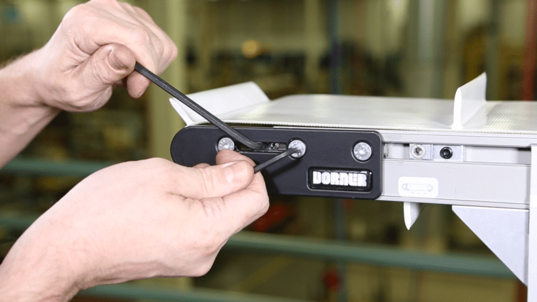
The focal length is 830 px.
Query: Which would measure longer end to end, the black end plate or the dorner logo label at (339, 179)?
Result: black end plate
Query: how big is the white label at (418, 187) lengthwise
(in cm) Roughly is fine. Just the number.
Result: 3
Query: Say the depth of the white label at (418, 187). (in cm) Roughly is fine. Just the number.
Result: 63
